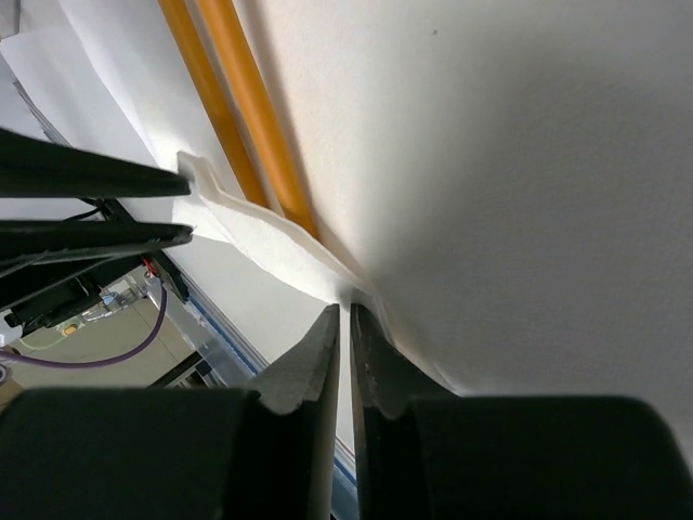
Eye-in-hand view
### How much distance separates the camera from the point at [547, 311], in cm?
The distance from the camera to the point at [547, 311] is 8.7 cm.

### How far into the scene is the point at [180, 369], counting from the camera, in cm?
The point at [180, 369] has a depth from the camera of 268.9 cm.

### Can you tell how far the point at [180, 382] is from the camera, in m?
The point at [180, 382] is at a depth of 2.654 m.

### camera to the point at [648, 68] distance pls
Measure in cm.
The distance between the lens and the point at [648, 68] is 5.1 cm.

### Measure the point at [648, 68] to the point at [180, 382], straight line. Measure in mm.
The vector from the point at [648, 68] to the point at [180, 382] has a length of 2925 mm.

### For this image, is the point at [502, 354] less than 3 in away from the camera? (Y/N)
N

